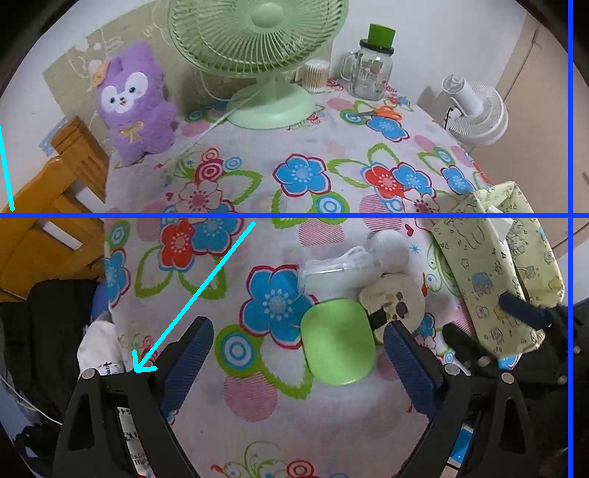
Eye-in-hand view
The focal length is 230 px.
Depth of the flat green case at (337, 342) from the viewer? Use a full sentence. The distance between the lens and the flat green case at (337, 342) is 21.8 centimeters.
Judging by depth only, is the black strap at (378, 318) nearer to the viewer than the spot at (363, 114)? yes
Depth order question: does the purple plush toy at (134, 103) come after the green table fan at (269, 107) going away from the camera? no
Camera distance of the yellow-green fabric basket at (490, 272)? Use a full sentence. The yellow-green fabric basket at (490, 272) has a depth from the camera of 18.2 centimeters.
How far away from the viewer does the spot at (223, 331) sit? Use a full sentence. The spot at (223, 331) has a depth from the camera of 22.4 centimeters.
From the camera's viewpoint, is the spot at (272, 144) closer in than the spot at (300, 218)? no
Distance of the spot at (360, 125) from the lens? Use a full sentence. From the lens, the spot at (360, 125) is about 35.5 centimeters away.
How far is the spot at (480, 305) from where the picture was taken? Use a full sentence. Relative to the camera, the spot at (480, 305) sits at a depth of 20.5 centimeters.
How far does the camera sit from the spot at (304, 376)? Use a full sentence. The camera sees the spot at (304, 376) at a depth of 21.0 centimeters.
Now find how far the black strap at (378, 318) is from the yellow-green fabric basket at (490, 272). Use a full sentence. From the yellow-green fabric basket at (490, 272) to the black strap at (378, 318) it is 14.2 centimeters.
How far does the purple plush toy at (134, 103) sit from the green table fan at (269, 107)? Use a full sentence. The distance separating the green table fan at (269, 107) and the purple plush toy at (134, 103) is roughly 23.7 centimeters.
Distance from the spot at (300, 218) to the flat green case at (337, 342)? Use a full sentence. Measured in 3D, the distance from the flat green case at (337, 342) to the spot at (300, 218) is 15.2 centimeters.
